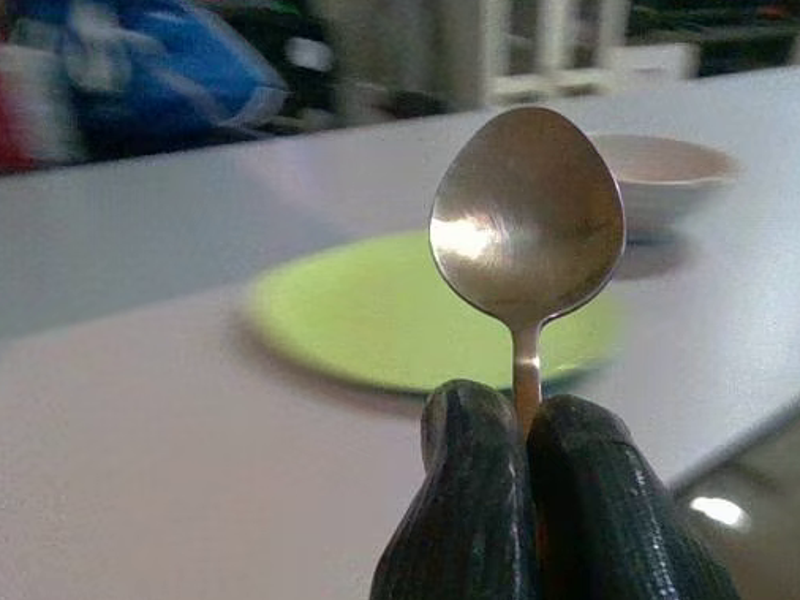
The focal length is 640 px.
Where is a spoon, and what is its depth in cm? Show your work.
Position in the image: (528, 219)
Opposite edges: (430, 215), (589, 300)
Size in the image = sqrt((589 - 430)**2 + (300 - 215)**2) = 180 px
Actual size ~ 3.8 cm
Distance = focal length * actual size / size in the image = 640 * 3.8 / 180 = 13.5 cm
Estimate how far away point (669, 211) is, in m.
0.50
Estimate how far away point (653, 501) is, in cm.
6.8
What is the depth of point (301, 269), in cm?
43.6
